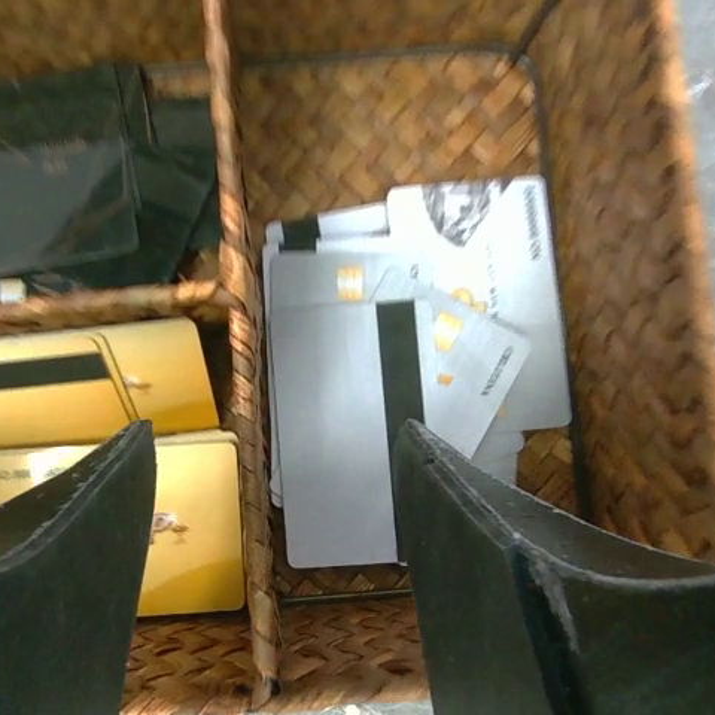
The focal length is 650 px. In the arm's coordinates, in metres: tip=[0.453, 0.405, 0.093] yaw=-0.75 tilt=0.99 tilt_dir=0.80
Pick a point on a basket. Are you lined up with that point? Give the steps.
Basket: at (621, 224)
Where the gripper would land if it went straight down: (272, 430)
Offset right in the image: about 0.100 m
Offset up in the image: about 0.059 m
Image right, in the arm's axes = (cos(yaw), sin(yaw)) = (cos(-0.75), sin(-0.75)) = (0.732, -0.682)
Image up, in the arm's axes = (-sin(yaw), cos(yaw)) = (0.682, 0.732)
Move = offset right * image right + offset up * image up = 0.100 * (0.732, -0.682) + 0.059 * (0.682, 0.732) = (0.113, -0.025) m
New position = tip + move = (0.453, 0.405) + (0.113, -0.025) = (0.566, 0.380) m
Distance to move = sqrt(0.113^2 + (-0.025)^2) = 0.116 m
Lined up (within 0.02 m)? 0.116 >= 0.02, so no
